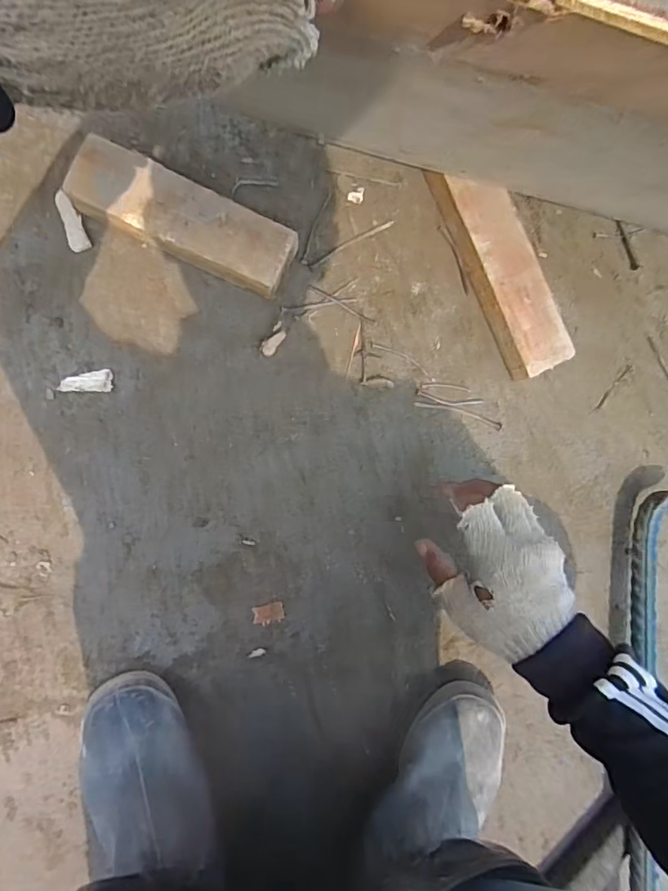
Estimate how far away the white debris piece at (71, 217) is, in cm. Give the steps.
Endpoints: (60, 189), (82, 252)
Actual span ≈ 6.6 cm
Span in pixels = √((82 - 60)² + (252 - 189)²) = 67 px
Focal length ≈ 520 px
Depth = focal length × actual span / span in pixels = 520 × 6.6 / 67 = 51.2 cm
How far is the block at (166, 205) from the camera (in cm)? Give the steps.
Endpoints: (69, 165), (288, 266)
Actual span ≈ 23.2 cm
Span in pixels = √((288 - 69)² + (266 - 165)²) = 241 px
Depth = focal length × actual span / span in pixels = 520 × 23.2 / 241 = 50.1 cm
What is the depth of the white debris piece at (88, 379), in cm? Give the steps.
Endpoints: (57, 387), (113, 387)
Actual span ≈ 5.5 cm
Span in pixels = 113 - 57 = 56 px
Depth = focal length × actual span / span in pixels = 520 × 5.5 / 56 = 51.1 cm
